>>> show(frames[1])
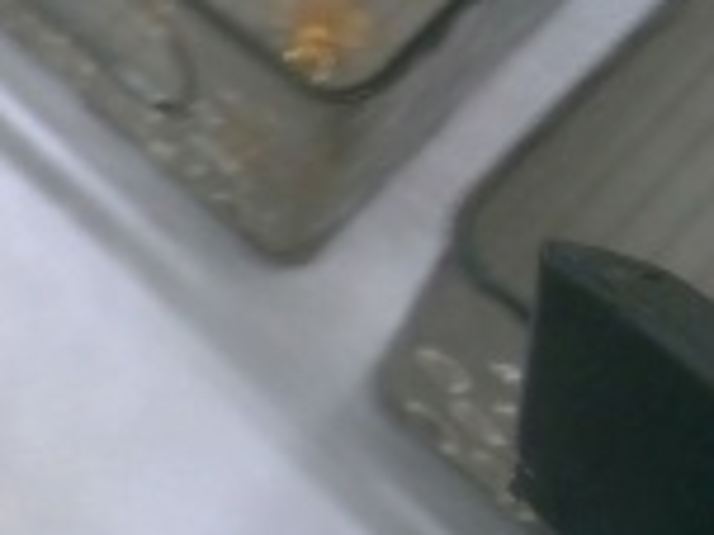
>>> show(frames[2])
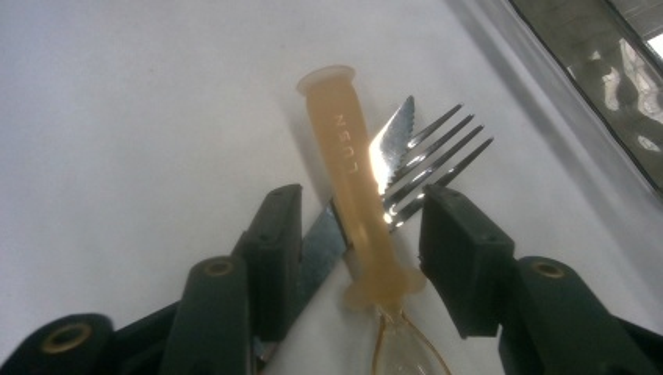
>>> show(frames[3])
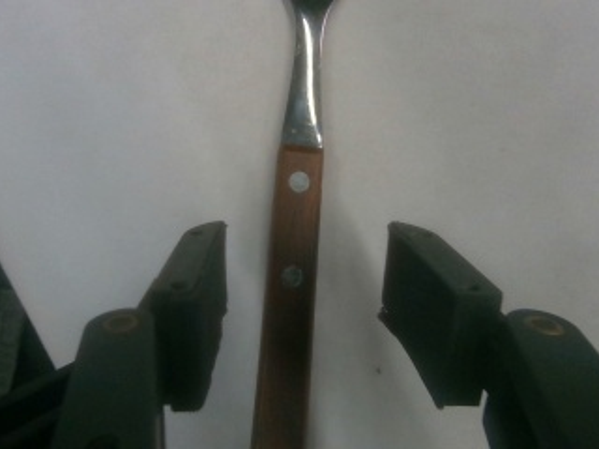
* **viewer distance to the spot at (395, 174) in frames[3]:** 127 mm
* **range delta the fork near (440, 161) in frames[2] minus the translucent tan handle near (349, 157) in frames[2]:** 22 mm
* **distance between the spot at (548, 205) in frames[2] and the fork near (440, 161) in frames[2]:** 44 mm
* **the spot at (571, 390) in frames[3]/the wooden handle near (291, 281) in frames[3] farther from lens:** the wooden handle near (291, 281) in frames[3]
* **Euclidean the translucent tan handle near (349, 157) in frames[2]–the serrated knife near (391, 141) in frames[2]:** 29 mm
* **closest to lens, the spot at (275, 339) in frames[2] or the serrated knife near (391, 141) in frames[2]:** the spot at (275, 339) in frames[2]
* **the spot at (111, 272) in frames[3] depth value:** 122 mm
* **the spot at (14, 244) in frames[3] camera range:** 120 mm
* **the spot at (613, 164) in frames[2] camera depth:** 134 mm
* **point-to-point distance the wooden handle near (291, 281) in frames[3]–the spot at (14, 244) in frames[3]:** 87 mm
